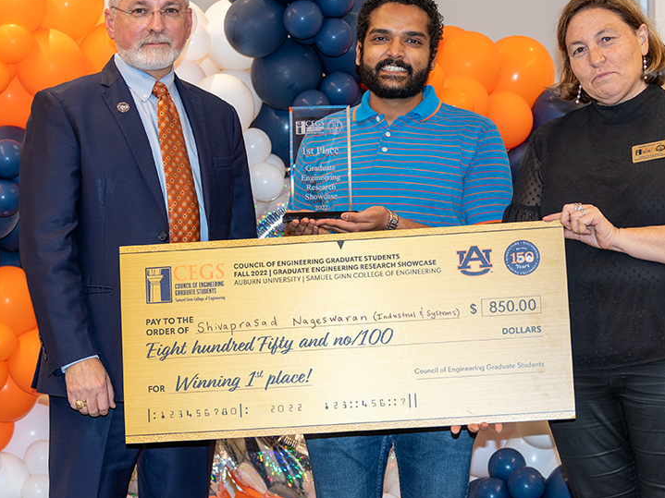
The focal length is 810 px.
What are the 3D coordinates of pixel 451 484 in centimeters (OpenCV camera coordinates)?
(30, 59, 201)

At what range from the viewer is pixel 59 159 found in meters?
1.95

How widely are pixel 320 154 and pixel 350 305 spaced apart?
0.52m

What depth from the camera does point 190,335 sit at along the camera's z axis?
1.88 m

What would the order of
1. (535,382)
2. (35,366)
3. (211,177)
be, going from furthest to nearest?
(35,366)
(211,177)
(535,382)

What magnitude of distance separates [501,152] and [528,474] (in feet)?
4.18

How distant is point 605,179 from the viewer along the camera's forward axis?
6.27 feet

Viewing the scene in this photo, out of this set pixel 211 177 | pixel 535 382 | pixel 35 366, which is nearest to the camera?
pixel 535 382

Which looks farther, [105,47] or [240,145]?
[105,47]

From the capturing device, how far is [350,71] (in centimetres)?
300

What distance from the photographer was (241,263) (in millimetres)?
1877

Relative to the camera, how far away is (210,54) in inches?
124

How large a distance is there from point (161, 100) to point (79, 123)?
0.22 m

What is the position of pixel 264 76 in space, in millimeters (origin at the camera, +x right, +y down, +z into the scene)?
(-238, -618, 2956)

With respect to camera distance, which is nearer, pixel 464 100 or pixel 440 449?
pixel 440 449

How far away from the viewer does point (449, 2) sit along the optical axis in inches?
149

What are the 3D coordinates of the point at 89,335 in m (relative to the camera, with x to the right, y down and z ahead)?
(-0.56, 0.20, 1.91)

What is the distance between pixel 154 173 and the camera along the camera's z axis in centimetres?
200

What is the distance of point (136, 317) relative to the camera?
1.88 m

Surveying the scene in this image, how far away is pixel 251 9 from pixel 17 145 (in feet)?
2.99

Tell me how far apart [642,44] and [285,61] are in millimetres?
1332

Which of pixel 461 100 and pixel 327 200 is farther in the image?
pixel 461 100

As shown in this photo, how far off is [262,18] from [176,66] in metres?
0.39
